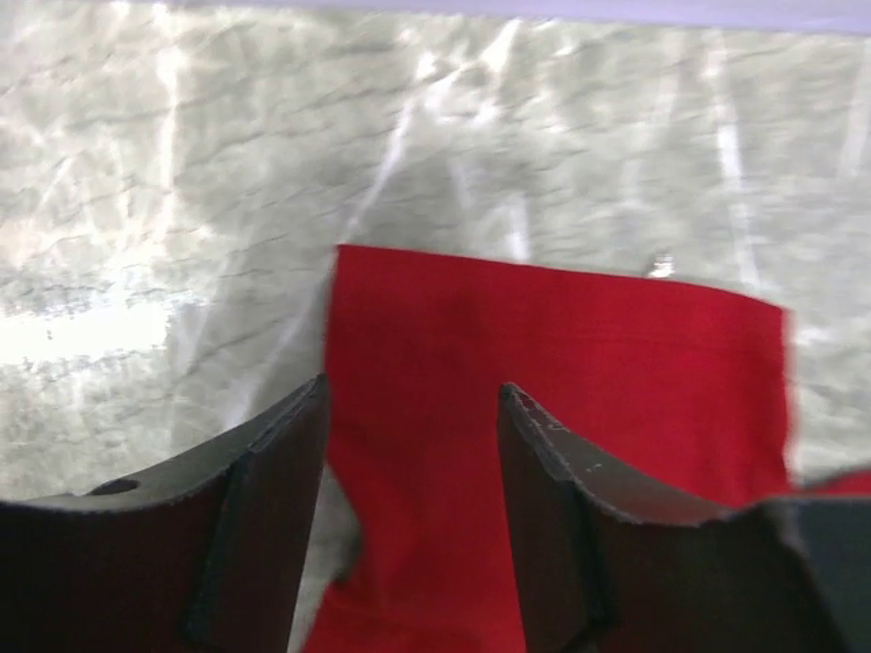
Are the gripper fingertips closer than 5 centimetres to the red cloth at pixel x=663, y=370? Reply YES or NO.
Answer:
NO.
